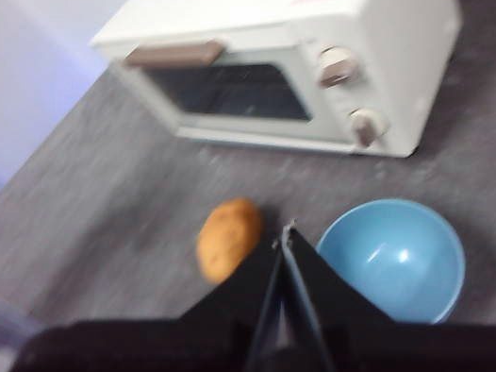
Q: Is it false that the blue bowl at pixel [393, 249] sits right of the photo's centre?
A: no
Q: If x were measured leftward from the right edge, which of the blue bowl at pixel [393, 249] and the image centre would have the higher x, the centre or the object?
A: the centre
